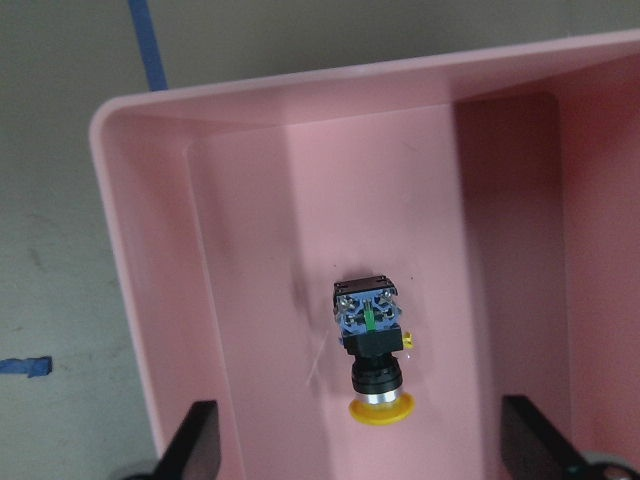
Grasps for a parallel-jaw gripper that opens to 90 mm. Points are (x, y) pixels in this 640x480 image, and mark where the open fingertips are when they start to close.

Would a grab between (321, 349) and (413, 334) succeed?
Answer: Yes

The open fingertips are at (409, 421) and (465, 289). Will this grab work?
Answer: No

